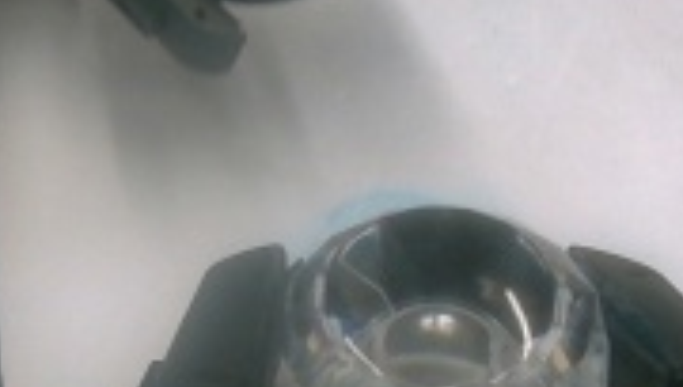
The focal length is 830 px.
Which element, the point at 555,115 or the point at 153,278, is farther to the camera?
the point at 555,115

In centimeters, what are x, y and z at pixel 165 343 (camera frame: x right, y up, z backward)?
(-4.5, -3.8, -20.8)

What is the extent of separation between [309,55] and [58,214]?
0.100 meters

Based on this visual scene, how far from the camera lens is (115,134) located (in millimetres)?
264

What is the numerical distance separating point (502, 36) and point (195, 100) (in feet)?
0.351

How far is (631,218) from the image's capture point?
0.231 m

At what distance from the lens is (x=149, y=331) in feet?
0.689

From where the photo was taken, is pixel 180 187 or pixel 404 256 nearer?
pixel 404 256

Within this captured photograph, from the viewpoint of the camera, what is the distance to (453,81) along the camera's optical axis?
275 mm

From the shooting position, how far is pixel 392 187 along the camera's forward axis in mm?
243

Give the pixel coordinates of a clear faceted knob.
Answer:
[438,350]

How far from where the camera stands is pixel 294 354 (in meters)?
0.084

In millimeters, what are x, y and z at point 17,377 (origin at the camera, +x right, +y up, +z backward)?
(-81, -46, -202)

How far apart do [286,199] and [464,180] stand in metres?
0.052

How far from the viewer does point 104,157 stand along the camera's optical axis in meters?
0.257

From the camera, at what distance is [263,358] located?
0.273ft

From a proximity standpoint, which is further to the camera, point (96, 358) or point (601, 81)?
point (601, 81)

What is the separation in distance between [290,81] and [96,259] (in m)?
0.090
